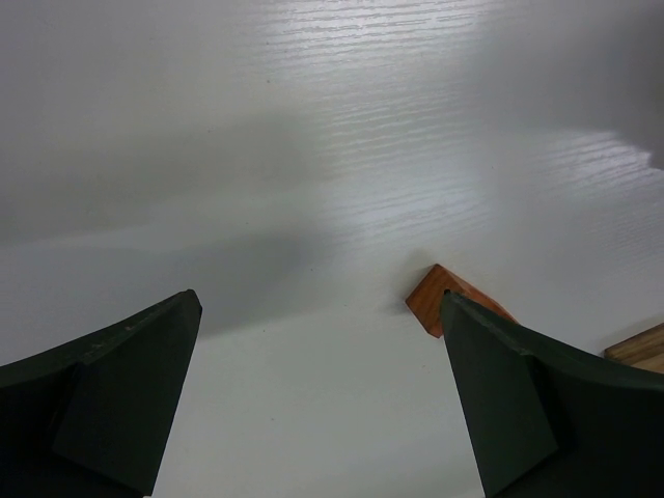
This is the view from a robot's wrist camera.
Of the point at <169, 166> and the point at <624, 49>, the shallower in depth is the point at <169, 166>.
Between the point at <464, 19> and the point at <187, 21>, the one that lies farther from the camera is the point at <464, 19>.
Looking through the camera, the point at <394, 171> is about 19.5 centimeters away.
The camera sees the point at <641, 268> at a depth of 27.9 centimeters.
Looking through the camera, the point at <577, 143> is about 21.7 centimeters away.
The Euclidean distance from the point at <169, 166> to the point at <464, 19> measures 13.9 centimeters.
